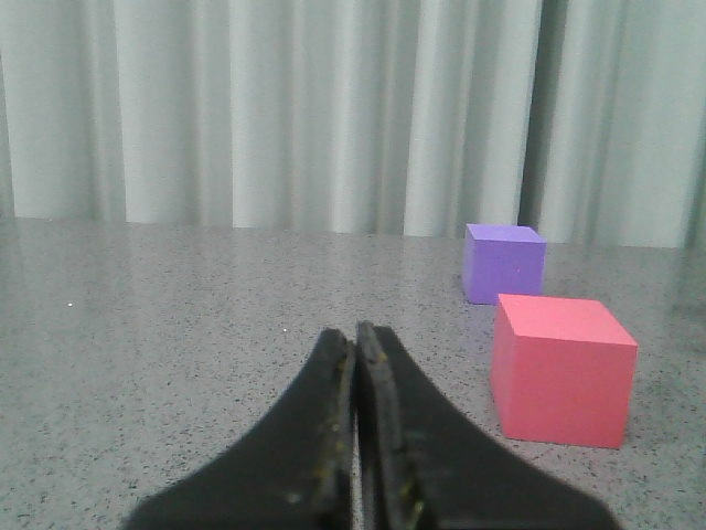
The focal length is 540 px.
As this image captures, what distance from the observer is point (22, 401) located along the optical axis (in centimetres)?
31.4

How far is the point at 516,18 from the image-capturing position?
642mm

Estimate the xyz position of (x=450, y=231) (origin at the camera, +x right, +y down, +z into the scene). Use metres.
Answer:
(0.131, -0.012, 0.734)

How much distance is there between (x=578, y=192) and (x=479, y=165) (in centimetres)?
13.2

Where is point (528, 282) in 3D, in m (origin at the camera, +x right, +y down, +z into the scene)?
(0.154, 0.037, 0.476)

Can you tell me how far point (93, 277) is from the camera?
0.521 meters

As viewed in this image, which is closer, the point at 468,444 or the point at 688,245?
the point at 468,444

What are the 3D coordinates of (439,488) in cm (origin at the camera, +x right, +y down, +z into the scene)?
(1.0, 2.8, 6.1)

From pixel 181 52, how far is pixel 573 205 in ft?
1.776

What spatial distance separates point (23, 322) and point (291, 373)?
0.224 meters

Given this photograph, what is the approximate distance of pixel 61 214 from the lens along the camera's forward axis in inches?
29.35

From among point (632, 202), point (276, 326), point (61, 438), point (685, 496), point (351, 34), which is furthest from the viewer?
point (632, 202)

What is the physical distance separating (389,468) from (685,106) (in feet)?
2.374

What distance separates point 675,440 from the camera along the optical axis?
296 mm

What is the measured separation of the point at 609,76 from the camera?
676 millimetres

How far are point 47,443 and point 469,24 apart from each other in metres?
0.609

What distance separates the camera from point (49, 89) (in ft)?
2.294

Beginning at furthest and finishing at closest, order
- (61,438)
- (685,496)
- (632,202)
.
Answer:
(632,202) → (61,438) → (685,496)

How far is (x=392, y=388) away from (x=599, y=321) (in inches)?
9.62

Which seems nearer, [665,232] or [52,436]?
[52,436]

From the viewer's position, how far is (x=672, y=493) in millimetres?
255

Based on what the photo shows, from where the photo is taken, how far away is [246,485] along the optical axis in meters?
0.061
